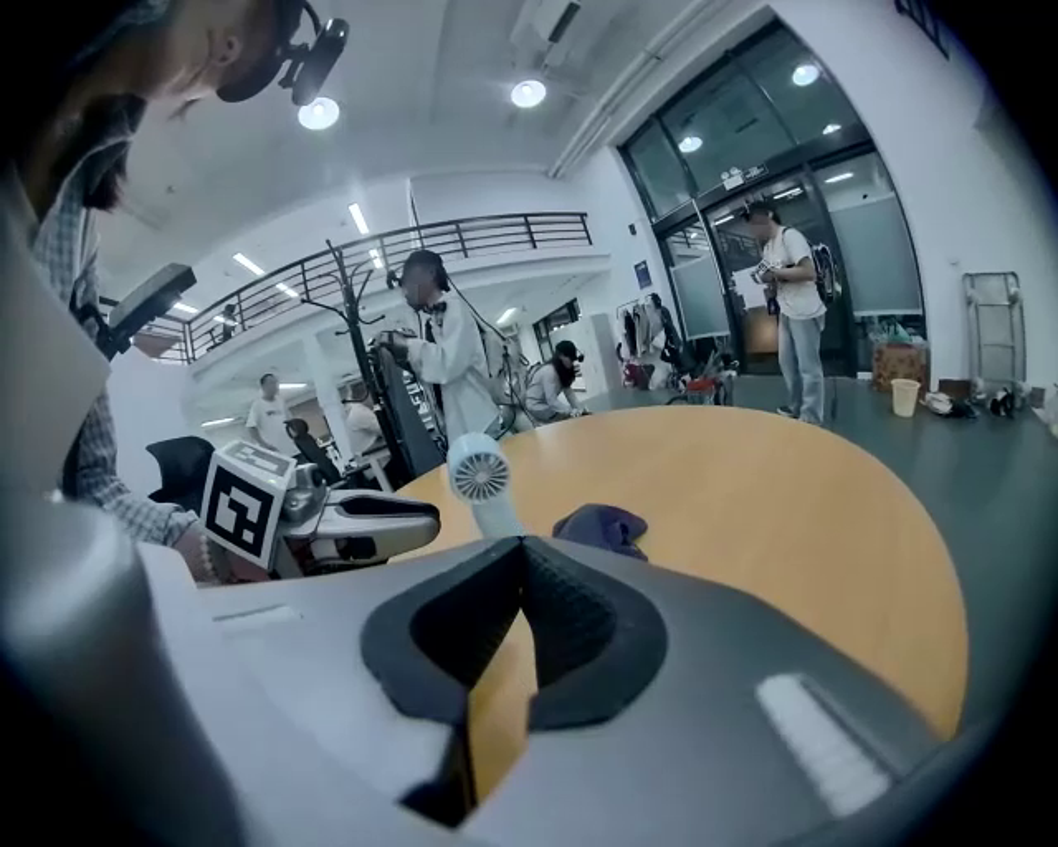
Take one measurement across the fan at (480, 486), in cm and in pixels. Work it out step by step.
Real size ≈ 5.3 cm
Opposite edges: (454, 492), (509, 480)
Apparent size = √((509 - 454)² + (492 - 480)²) = 56 px
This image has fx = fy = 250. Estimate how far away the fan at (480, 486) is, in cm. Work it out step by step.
Distance = focal length · real size / apparent size = 250 · 5.3 / 56 = 23.7 cm
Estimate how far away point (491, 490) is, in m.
0.230
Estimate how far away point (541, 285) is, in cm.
405.3
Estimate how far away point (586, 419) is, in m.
0.800
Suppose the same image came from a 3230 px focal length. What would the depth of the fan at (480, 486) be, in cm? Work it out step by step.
Distance = focal length · real size / apparent size = 3230 · 5.3 / 56 = 305.7 cm
